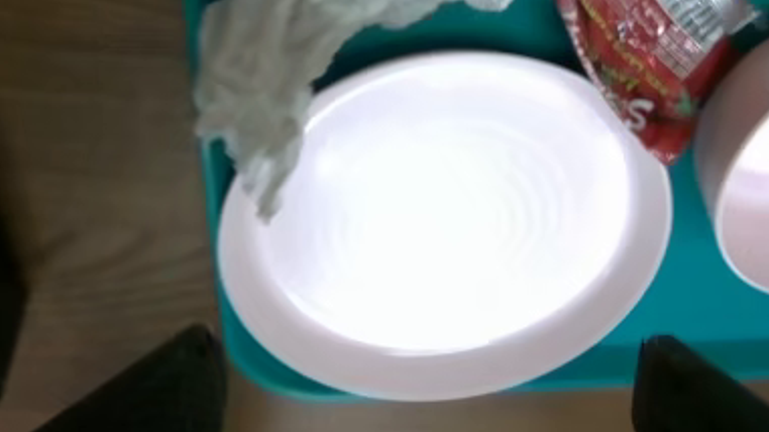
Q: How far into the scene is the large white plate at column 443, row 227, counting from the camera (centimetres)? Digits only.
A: 29.3
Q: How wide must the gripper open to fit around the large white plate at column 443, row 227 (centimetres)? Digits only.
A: 18.5
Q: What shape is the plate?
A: Oval
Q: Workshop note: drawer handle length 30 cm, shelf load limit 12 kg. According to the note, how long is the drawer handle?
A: 30 cm
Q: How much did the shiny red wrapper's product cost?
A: I can't tell its price from the photo.
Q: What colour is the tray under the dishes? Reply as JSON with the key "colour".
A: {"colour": "teal"}
